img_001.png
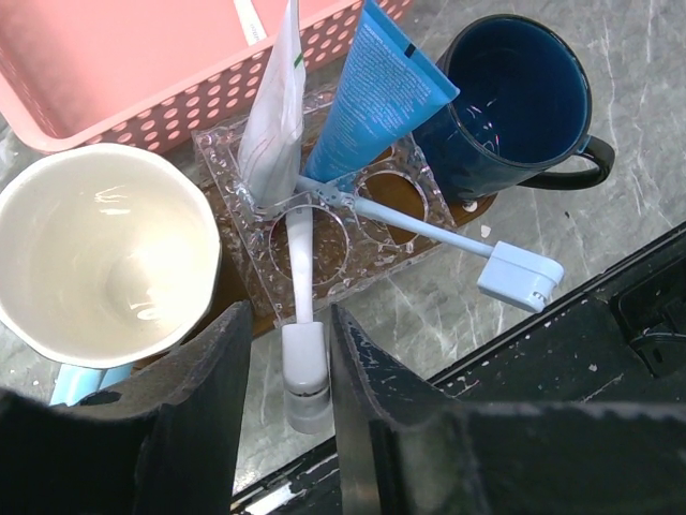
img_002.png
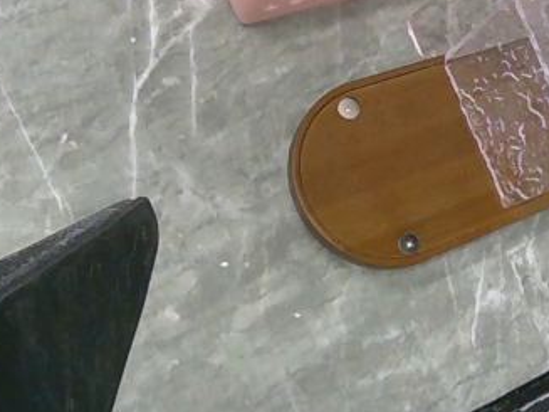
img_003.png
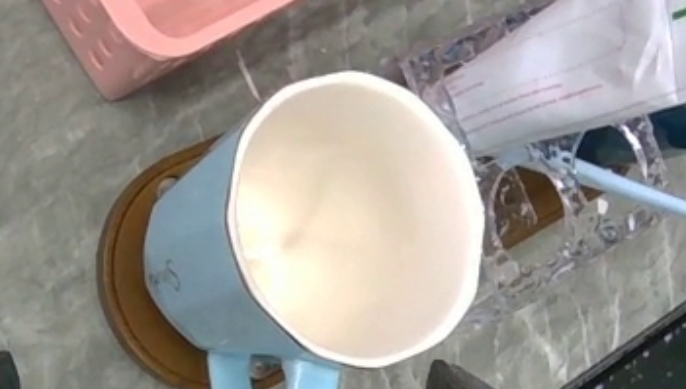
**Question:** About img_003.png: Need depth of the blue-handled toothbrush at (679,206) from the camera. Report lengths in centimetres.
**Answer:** 33.0 cm

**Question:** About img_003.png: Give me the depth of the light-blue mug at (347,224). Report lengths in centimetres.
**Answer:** 29.2 cm

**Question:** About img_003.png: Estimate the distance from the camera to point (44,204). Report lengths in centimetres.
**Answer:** 32.7 cm

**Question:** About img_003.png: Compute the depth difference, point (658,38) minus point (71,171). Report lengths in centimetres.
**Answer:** -9.2 cm

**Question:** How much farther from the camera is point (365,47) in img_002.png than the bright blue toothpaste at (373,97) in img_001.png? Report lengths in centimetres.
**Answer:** 22.2 cm

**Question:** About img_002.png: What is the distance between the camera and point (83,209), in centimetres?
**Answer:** 36.6 cm

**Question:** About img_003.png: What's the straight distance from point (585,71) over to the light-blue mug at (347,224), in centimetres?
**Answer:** 8.9 cm

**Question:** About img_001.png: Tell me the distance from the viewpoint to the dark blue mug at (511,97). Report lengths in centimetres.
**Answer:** 30.6 cm

